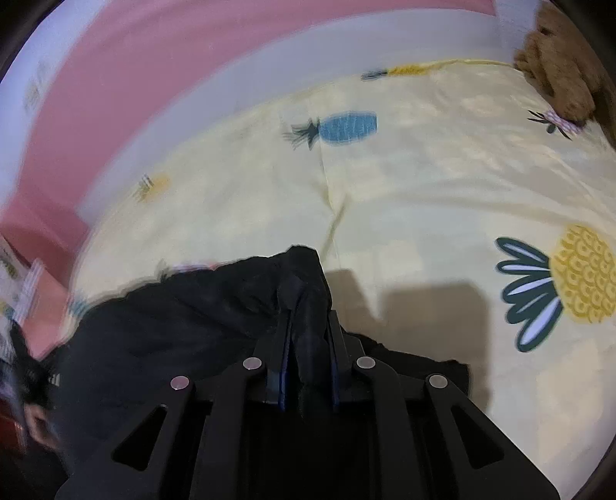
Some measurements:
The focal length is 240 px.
Where along the depth axis is the spot at pixel column 192, row 250, counting from the camera? [millimetres]
322 mm

Which is nearest the camera out of the spot at pixel column 423, row 223 and the spot at pixel column 489, row 125?
the spot at pixel column 423, row 223

Work out how far the spot at pixel column 278, row 178 is from the camera's viewpoint. [millimetres]
337 mm

Could you estimate how far the spot at pixel column 197, row 129 is from the camera? [millimetres]
538 mm

